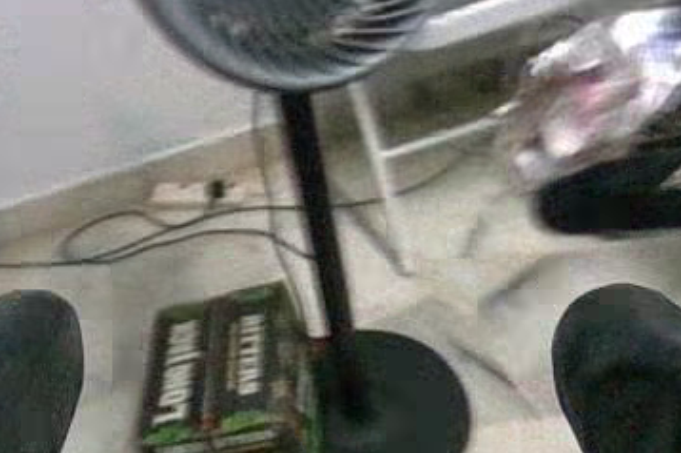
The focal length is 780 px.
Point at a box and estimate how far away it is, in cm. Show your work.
Position in the image: (229, 431)
Edges: (143, 410), (314, 384)
Apparent size = sqrt((314 - 143)^2 + (410 - 384)^2) = 173 px
Real size: about 21.0 cm
Depth = focal length * real size / apparent size = 780 * 21.0 / 173 = 94.7 cm
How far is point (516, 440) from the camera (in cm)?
94.8
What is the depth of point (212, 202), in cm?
137.3
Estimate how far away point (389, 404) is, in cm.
99.6
